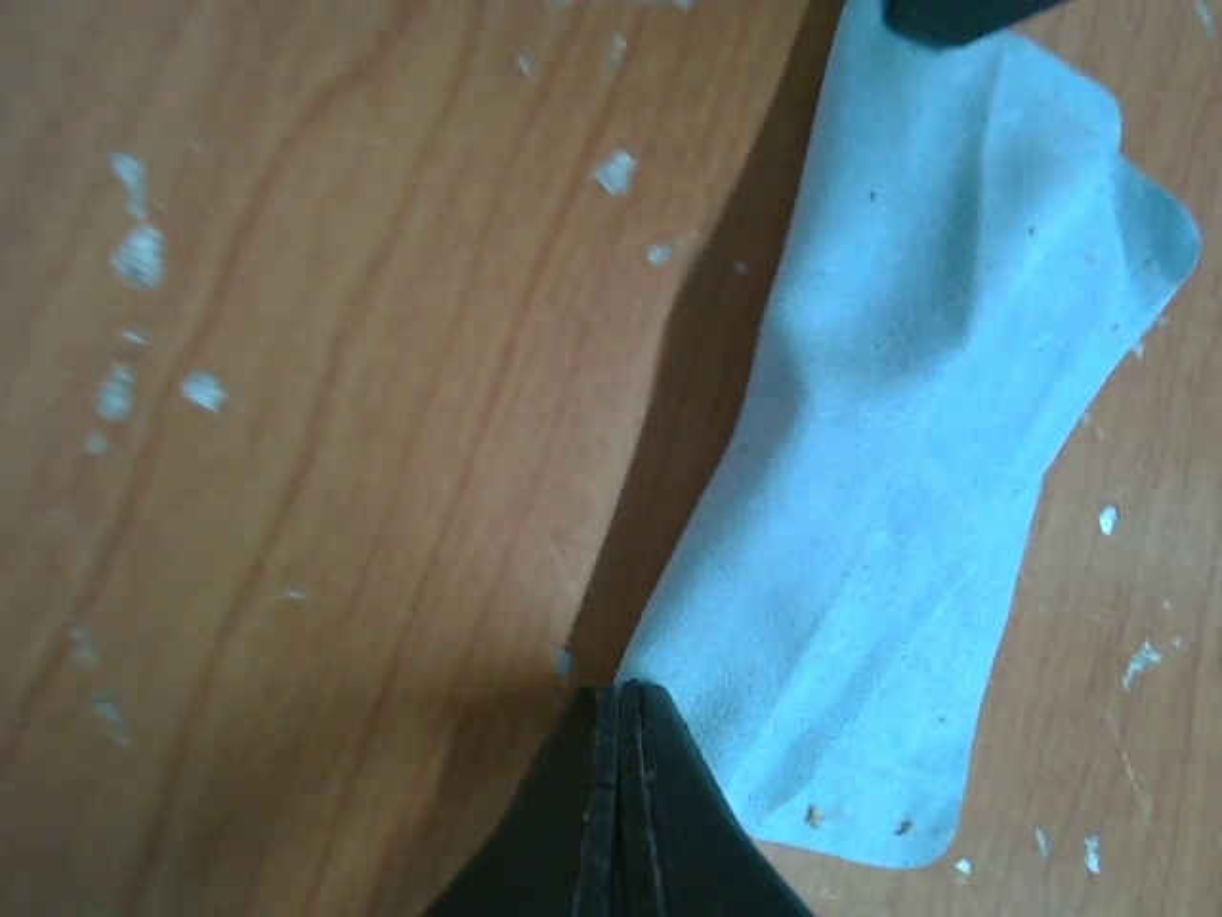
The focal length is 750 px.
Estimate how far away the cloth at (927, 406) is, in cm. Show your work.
Actual size ≈ 12.9 cm
Edge pixels: (780, 841), (1047, 54)
Size in pixels = √((1047 − 780)² + (841 − 54)²) = 831 px
Distance from the camera = focal length × actual size ÷ size in pixels = 750 × 12.9 ÷ 831 = 11.6 cm
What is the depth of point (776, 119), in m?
0.109
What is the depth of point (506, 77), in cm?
9.8
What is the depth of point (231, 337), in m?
0.088
